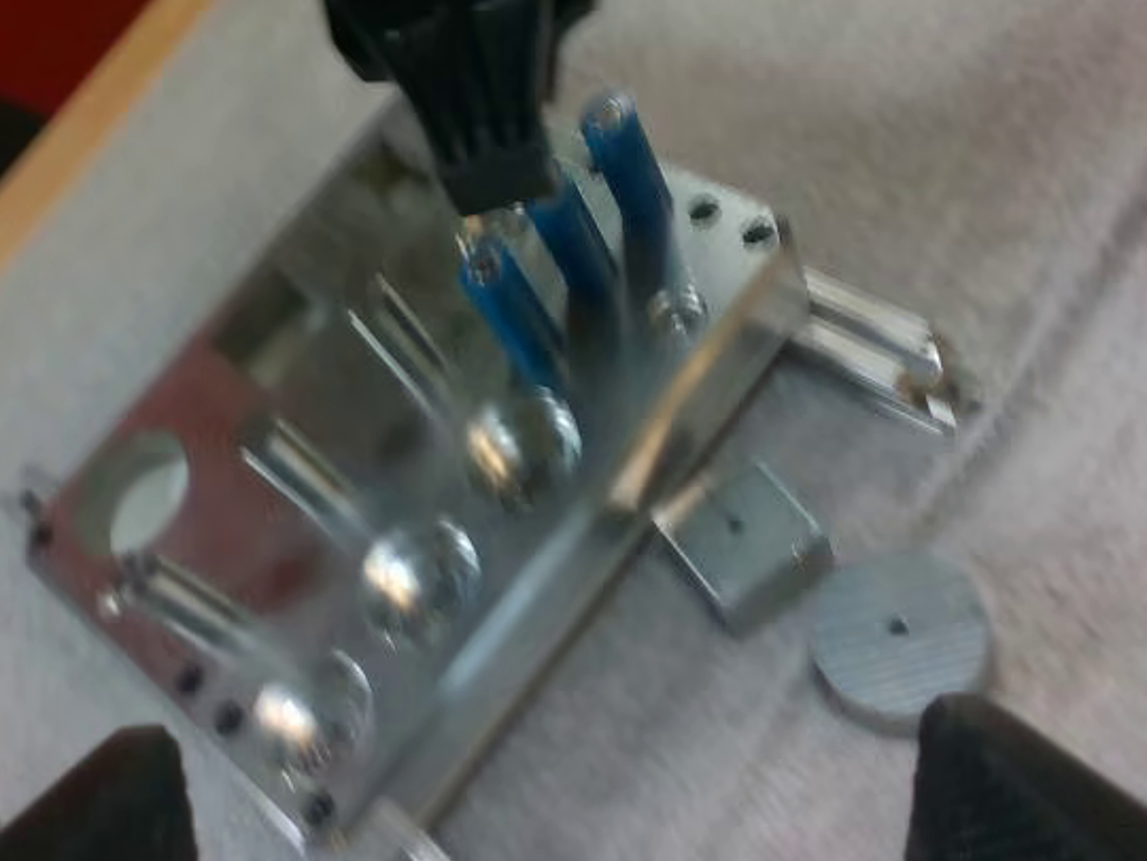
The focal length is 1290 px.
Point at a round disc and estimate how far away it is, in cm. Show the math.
Position in the image: (899, 623)
Endpoints: (821, 671), (983, 607)
Span in the image = sqrt((983 - 821)^2 + (671 - 607)^2) = 174 px
Physical span: about 4.8 cm
Distance from the camera = focal length * physical span / span in the image = 1290 * 4.8 / 174 = 35.6 cm
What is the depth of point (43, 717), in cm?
51.0
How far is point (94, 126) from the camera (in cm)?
68.7
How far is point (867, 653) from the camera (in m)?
0.37
